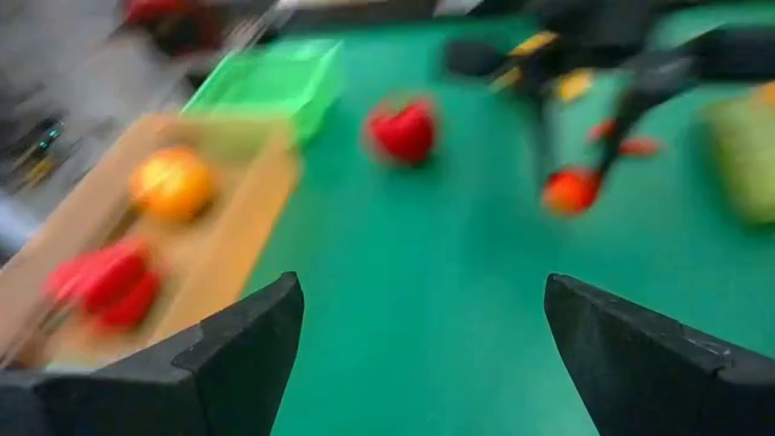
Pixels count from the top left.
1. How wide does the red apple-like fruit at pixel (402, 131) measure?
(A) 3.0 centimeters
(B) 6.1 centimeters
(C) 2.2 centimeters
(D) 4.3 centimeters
B
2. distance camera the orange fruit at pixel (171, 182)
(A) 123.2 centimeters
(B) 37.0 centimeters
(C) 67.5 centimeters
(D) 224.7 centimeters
B
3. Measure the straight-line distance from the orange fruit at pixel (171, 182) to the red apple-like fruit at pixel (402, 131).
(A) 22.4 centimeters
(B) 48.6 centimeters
A
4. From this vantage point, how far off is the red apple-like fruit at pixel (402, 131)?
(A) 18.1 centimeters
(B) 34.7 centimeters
B
